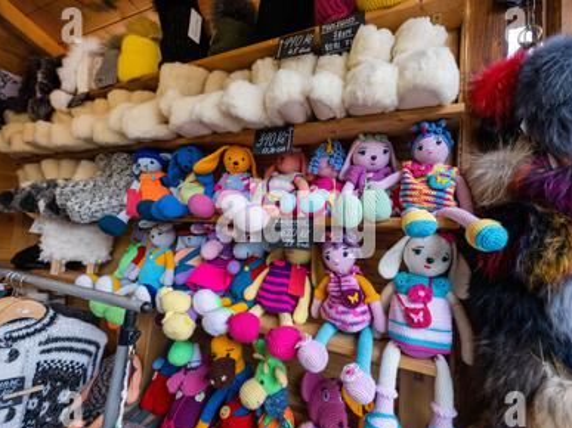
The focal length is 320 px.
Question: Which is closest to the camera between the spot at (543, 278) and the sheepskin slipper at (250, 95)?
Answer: The spot at (543, 278)

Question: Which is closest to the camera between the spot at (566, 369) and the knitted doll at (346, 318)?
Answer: The spot at (566, 369)

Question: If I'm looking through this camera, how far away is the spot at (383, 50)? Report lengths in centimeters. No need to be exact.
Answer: 70 cm

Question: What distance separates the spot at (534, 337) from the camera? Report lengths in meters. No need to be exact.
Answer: 0.56 m

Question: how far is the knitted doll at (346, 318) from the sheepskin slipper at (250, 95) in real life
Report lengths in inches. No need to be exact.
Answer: 22 in

